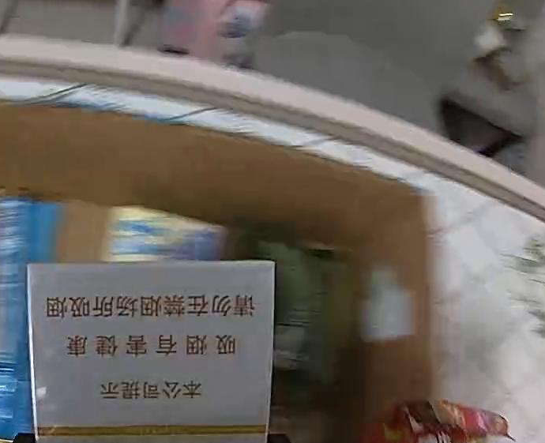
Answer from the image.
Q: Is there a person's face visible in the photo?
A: No, there isn't a face anywhere in view.
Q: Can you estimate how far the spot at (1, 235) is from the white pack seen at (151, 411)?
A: roughly 9.2 inches
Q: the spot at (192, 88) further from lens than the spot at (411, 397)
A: yes
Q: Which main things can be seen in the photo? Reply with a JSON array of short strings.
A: ["cardboard box", "white item with Chinese text", "blue item", "yellow and blue item", "red packet", "pink object"]
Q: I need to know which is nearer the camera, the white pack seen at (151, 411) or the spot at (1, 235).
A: the white pack seen at (151, 411)
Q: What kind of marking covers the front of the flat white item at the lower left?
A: Upside-down printed Chinese characters
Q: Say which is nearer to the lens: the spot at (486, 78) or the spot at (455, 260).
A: the spot at (455, 260)
